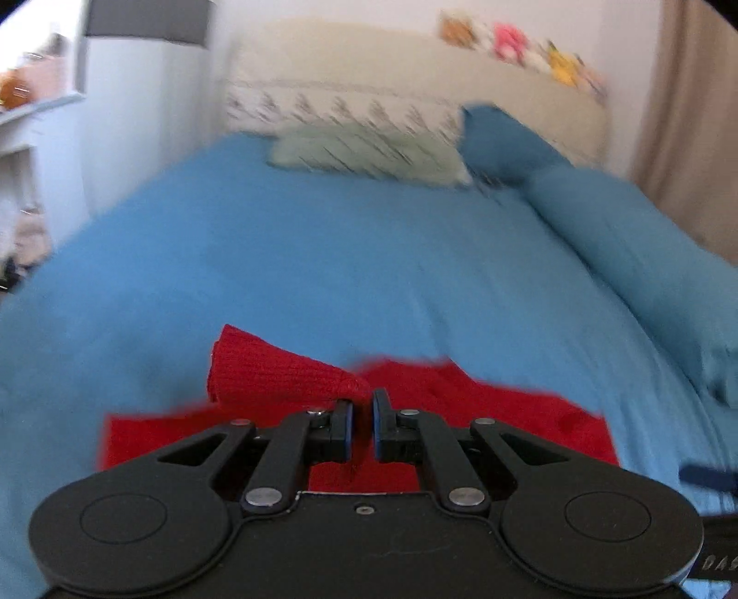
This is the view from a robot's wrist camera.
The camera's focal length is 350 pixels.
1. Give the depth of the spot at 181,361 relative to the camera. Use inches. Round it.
It's 13 in away.
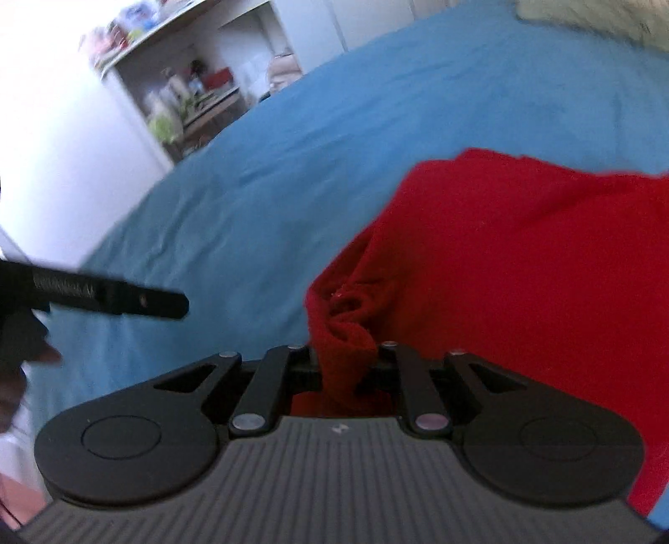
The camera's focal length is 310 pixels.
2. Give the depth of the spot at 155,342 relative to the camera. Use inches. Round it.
It's 10 in away.
